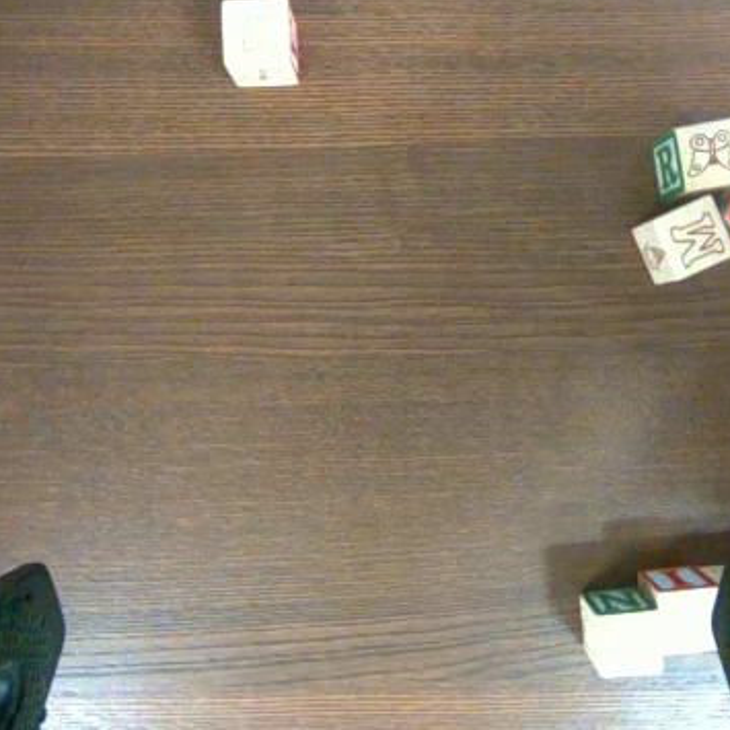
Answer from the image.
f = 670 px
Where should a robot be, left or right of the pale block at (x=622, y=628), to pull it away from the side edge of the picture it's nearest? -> left
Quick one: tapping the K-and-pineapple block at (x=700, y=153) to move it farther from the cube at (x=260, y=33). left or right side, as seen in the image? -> left
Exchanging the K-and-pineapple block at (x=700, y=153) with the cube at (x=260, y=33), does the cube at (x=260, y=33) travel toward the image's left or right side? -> right
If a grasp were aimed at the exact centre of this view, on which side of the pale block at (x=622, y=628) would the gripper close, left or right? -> left
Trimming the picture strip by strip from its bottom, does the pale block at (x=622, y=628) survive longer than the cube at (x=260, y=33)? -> no
